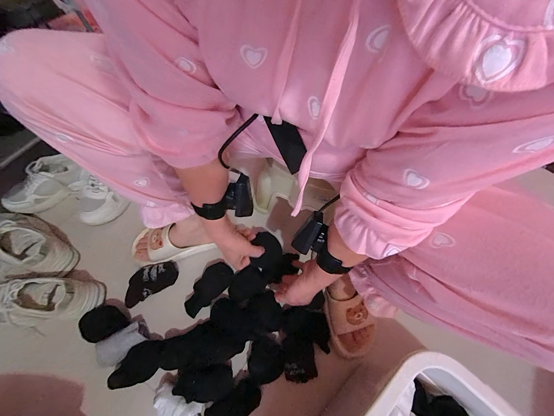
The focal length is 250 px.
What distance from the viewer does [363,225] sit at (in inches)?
11.93

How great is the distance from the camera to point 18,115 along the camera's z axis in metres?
0.294

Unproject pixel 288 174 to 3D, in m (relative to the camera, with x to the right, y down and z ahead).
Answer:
(0.024, -0.072, 0.543)

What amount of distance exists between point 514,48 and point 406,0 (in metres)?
0.051

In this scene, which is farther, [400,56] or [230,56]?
[230,56]

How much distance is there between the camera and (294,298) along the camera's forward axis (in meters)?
0.471

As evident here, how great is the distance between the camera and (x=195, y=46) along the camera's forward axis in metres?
0.212

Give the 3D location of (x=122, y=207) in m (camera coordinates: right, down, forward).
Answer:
(-0.421, -0.001, 0.691)

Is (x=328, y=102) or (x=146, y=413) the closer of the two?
(x=328, y=102)

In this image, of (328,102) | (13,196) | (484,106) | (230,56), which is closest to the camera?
(484,106)

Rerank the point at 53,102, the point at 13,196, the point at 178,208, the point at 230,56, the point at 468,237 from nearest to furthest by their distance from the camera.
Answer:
1. the point at 230,56
2. the point at 468,237
3. the point at 53,102
4. the point at 178,208
5. the point at 13,196

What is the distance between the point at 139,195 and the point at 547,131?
485 millimetres

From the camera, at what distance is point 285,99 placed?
0.236 m

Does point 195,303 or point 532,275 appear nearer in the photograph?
point 532,275

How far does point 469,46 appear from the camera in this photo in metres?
0.113

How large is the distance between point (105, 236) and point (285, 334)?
525 mm

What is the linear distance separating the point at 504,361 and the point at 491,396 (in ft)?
1.332

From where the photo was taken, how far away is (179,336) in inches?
22.20

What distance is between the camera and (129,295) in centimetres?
58.5

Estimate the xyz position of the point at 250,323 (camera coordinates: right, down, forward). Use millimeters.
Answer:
(-60, 261, 576)

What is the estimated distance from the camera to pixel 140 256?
2.030 ft

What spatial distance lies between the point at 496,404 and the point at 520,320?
0.192 m

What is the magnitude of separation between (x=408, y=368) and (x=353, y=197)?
0.750ft
